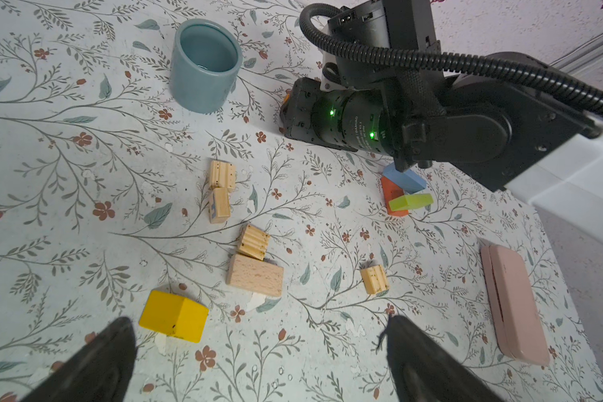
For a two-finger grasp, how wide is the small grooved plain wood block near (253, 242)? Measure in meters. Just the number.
0.035

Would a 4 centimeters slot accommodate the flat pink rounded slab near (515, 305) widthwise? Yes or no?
no

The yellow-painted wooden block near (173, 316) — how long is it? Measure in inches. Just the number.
2.2

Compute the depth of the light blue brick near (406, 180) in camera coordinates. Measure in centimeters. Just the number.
41.4

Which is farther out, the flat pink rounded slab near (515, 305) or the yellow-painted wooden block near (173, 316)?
flat pink rounded slab

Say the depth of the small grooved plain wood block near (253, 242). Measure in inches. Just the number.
11.7

